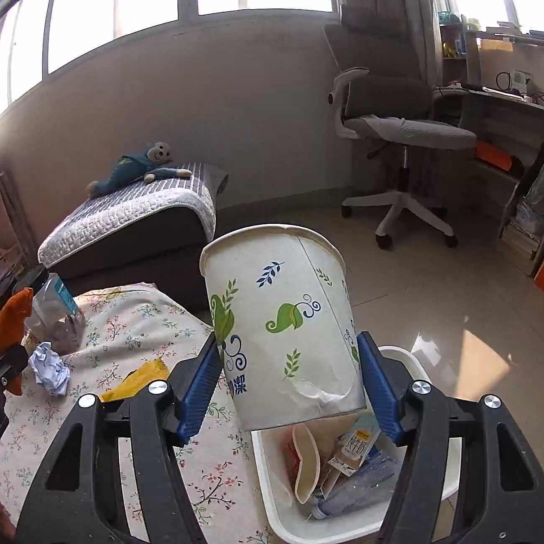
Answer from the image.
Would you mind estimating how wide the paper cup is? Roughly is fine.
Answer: about 58 millimetres
